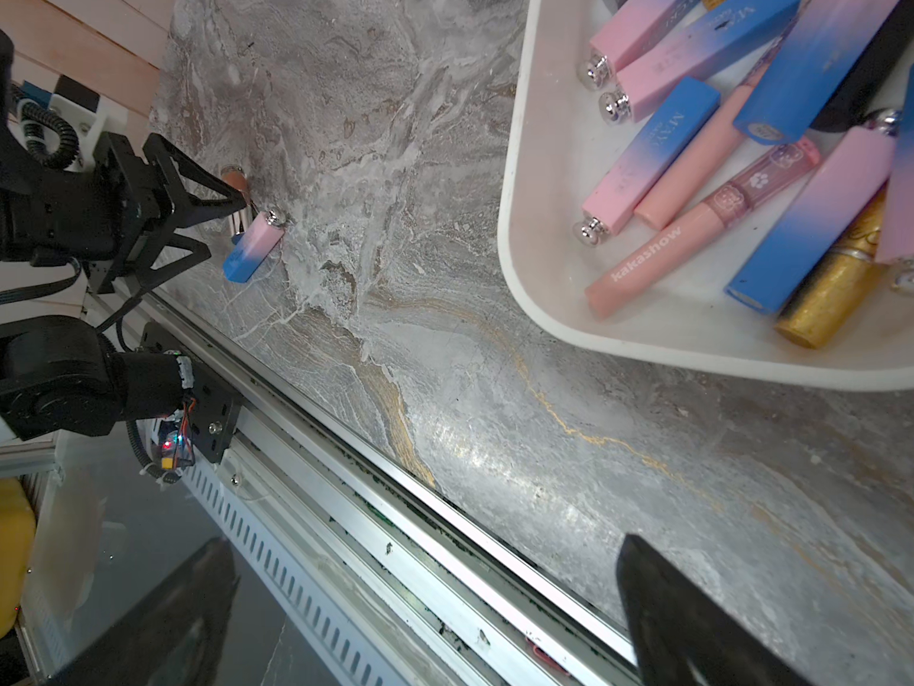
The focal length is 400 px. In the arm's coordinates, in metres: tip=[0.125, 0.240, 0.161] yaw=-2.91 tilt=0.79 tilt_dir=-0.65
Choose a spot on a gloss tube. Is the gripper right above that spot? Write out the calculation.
Gloss tube: at (787, 162)
Spot straight below the gripper: (578, 461)
Gap right in the picture: about 0.094 m
Gap up in the picture: about 0.128 m
Picture right, in the arm's axes = (cos(yaw), sin(yaw)) = (cos(-2.91), sin(-2.91)) = (-0.973, -0.230)
Picture up, in the arm's axes = (-sin(yaw), cos(yaw)) = (0.230, -0.973)
Move = gap right * picture right + gap up * picture up = 0.094 * (-0.973, -0.230) + 0.128 * (0.230, -0.973) = (-0.062, -0.146) m
Goal = tip + move = (0.125, 0.240) + (-0.062, -0.146) = (0.063, 0.094) m
Length of the move = sqrt((-0.062)^2 + (-0.146)^2) = 0.159 m
Lined up (within 0.02 m)? 0.159 >= 0.02, so no
